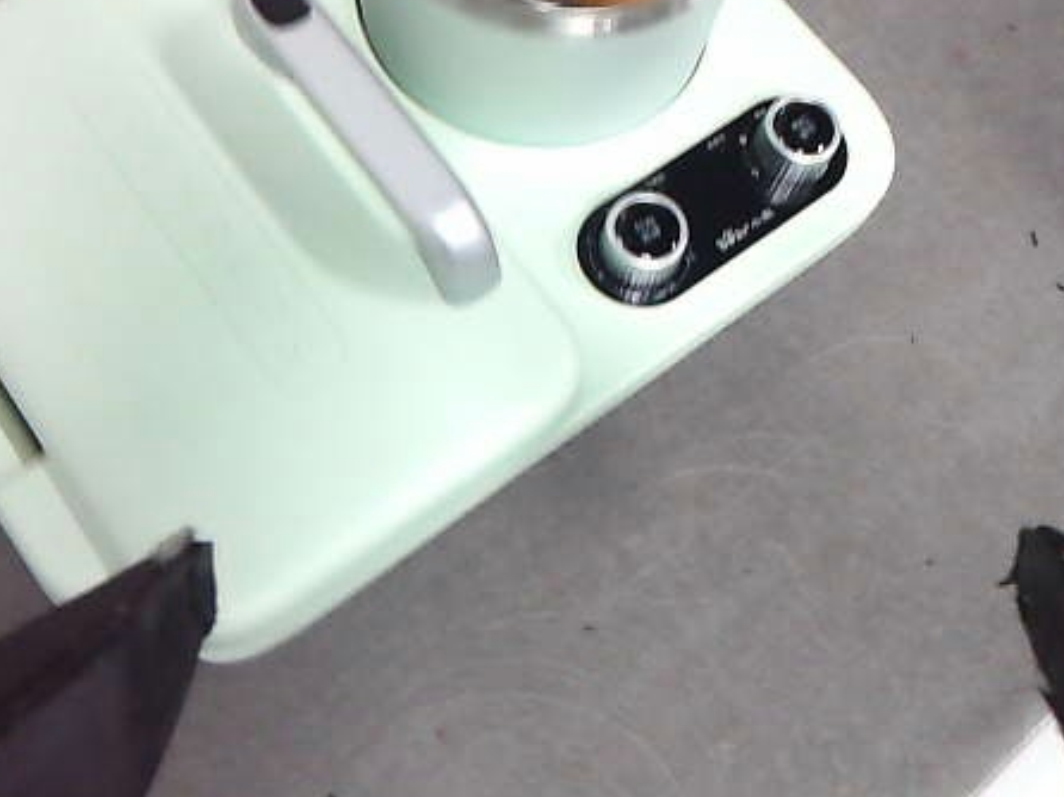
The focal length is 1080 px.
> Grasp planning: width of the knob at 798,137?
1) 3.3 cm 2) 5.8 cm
1
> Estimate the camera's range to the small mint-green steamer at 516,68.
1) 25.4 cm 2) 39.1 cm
2
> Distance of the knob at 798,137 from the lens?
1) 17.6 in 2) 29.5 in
1
